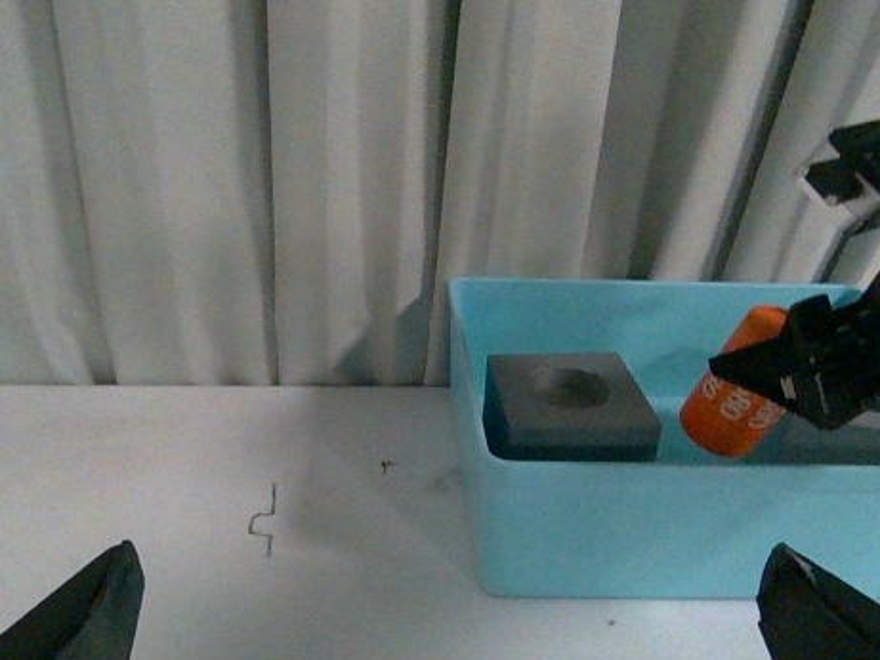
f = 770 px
Compute the distance between the fingertips and the orange cylinder. Use mm. Roughly is fine. Digits only.
386
find the forward offset of the blue box at column 678, row 544 from the fingertips along the tool axis
Use mm. Roughly is fine. Digits only.
239
Test item: indicate whether the blue box at column 678, row 544 is located left or right of the gripper.
right
